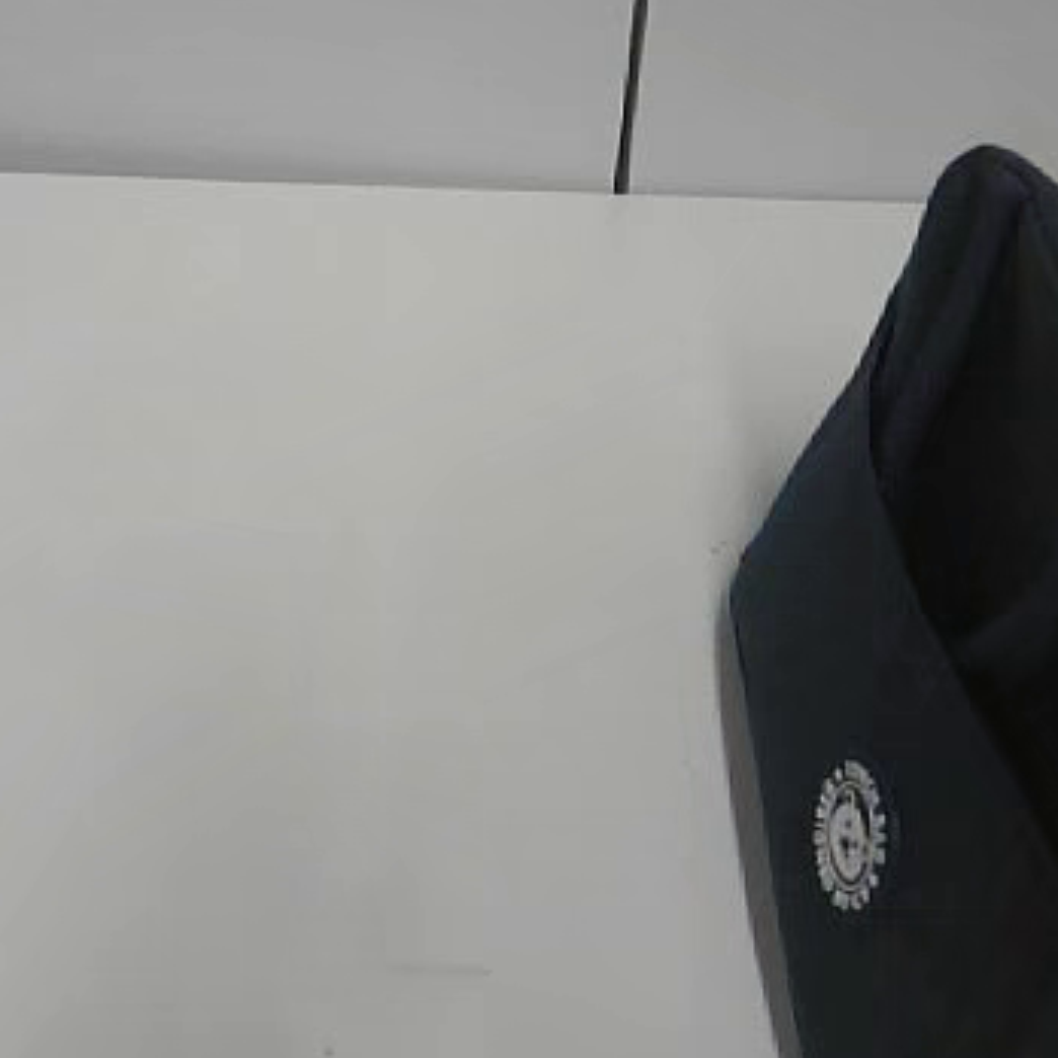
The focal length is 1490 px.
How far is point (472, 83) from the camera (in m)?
0.637
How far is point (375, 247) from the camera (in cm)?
60.1
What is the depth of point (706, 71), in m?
0.635
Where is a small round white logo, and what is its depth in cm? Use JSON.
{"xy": [849, 834], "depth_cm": 36.0}
